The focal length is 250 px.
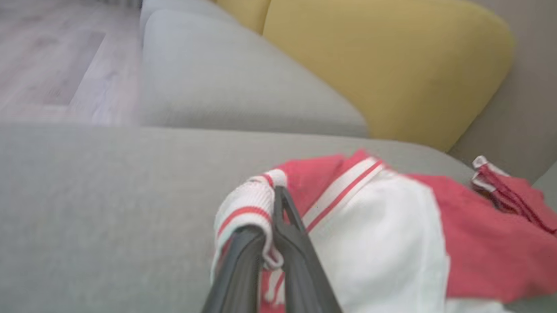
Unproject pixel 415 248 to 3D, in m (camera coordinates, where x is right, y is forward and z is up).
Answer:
(0.097, 0.170, -0.065)

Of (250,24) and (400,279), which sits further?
(250,24)

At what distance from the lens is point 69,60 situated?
46.91 inches

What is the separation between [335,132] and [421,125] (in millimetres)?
256

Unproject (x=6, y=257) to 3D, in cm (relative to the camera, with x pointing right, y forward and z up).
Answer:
(-14.8, 11.7, -5.4)

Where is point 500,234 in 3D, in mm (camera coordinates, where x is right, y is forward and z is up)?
(192, 207, -67)

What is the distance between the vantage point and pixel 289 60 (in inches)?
36.23

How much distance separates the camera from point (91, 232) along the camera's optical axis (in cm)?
14.4

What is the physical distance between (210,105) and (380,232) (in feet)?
1.257

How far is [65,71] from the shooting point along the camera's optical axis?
1.097 meters

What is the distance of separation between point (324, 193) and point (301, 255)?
0.108 metres

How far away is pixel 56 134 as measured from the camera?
8.68 inches

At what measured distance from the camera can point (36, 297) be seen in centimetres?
10.7

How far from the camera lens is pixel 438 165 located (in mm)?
459

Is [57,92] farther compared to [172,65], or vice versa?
[57,92]

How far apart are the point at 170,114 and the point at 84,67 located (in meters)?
1.129

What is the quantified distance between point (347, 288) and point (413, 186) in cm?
10.1

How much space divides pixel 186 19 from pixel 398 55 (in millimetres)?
772

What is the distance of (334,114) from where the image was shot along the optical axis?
24.13 inches

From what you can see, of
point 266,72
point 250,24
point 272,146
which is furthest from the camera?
point 250,24

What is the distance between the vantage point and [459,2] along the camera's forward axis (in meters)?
0.598

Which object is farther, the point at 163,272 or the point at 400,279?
the point at 400,279

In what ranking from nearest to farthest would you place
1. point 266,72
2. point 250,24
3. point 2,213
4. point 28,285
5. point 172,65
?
1. point 28,285
2. point 2,213
3. point 172,65
4. point 266,72
5. point 250,24
